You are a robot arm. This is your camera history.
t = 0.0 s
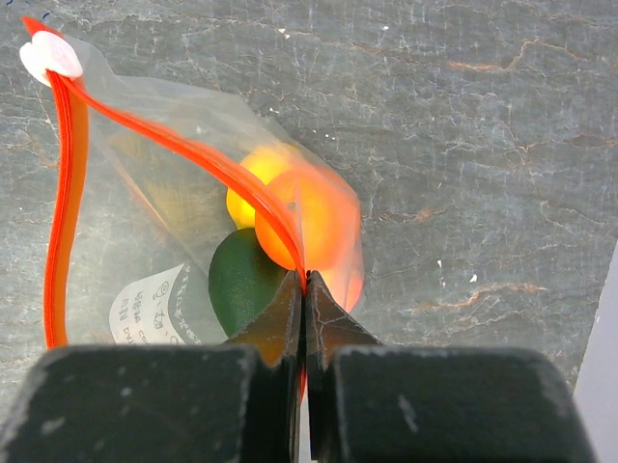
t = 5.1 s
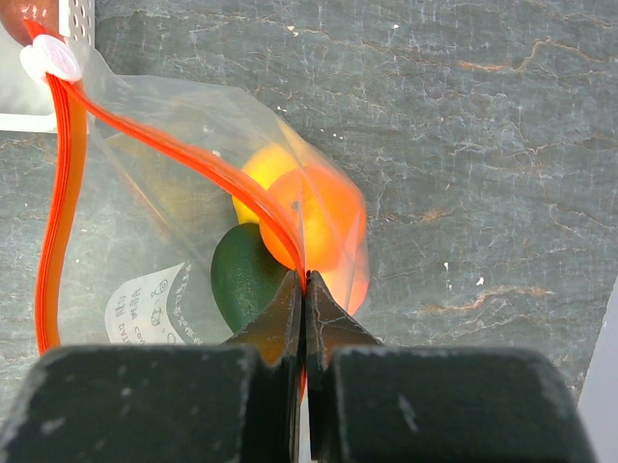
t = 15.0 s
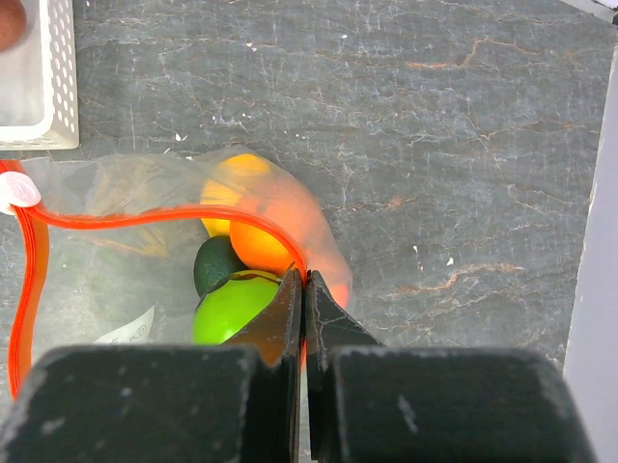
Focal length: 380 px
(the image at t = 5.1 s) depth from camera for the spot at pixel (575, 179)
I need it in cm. 44.2
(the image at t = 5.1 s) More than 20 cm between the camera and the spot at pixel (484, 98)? Yes
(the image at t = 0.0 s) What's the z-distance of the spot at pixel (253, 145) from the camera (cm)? 36.3
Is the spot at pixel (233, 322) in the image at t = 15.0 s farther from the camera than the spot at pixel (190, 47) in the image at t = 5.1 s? No
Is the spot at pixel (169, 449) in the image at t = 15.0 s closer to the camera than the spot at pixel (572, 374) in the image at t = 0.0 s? Yes
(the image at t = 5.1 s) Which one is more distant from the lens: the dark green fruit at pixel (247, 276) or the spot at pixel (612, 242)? spot at pixel (612, 242)
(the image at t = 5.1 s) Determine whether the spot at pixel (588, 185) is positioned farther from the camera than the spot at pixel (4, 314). Yes
